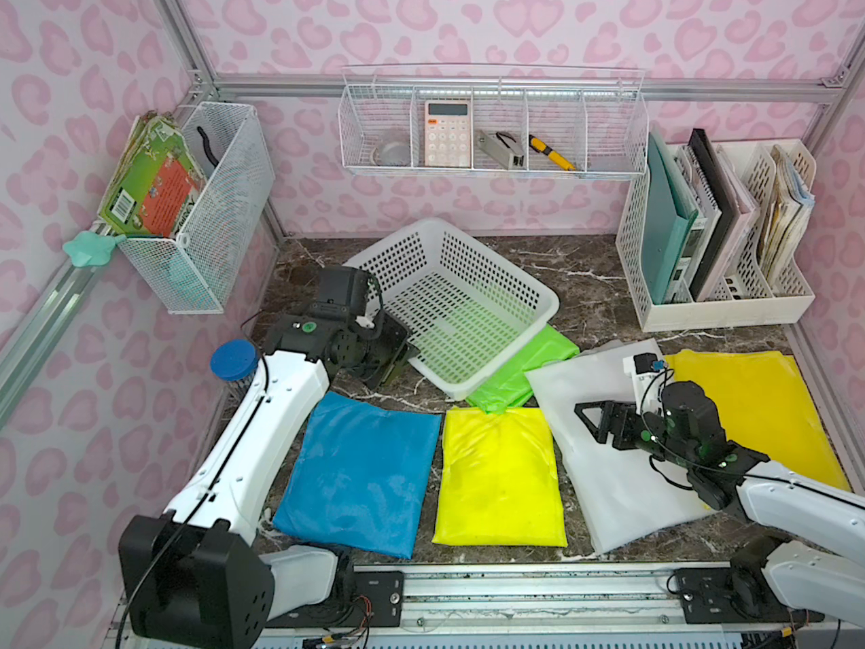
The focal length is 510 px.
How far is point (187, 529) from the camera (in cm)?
40.8
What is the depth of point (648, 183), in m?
0.96
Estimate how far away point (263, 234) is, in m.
1.22
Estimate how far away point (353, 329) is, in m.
0.65
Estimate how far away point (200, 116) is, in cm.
89.4
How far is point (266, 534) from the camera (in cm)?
81.3
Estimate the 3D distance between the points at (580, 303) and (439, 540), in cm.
54.2
